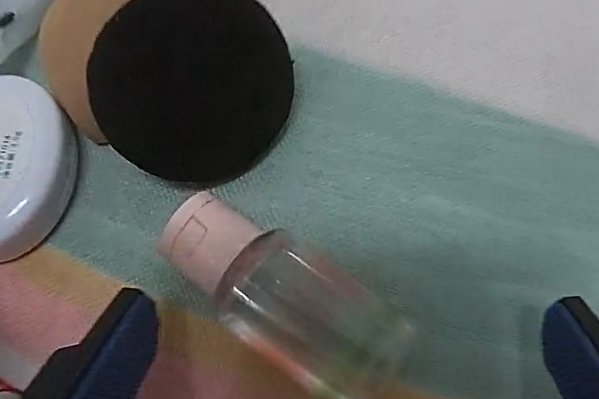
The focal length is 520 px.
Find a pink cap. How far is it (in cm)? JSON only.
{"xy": [204, 237], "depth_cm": 11.3}
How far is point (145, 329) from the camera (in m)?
0.10
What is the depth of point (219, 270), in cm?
11.1
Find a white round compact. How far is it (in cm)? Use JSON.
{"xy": [1, 150], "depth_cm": 12.4}
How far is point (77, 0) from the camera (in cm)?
14.8
